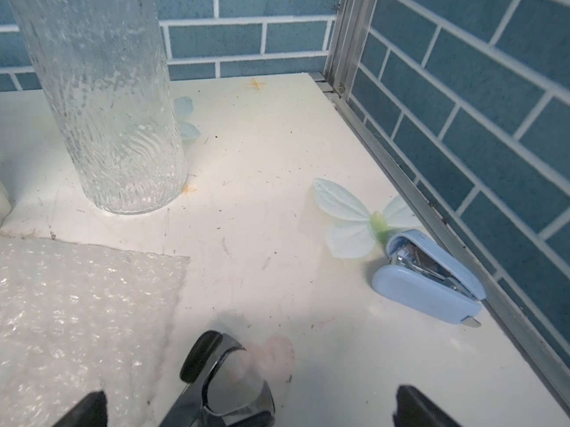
How far in front of the tool tip does the staple remover near (194, 414) sit along the approach axis, ignoring sideways offset?
Answer: About 2.8 cm.
Does reaching the staple remover near (194, 414) mean moving the hand left or right?
Answer: From what I can see, left.
I'm the arm. In my wrist camera, how far is the staple remover near (194, 414) above or below where I'm pointing?
Answer: 4.9 cm down in the tool frame.
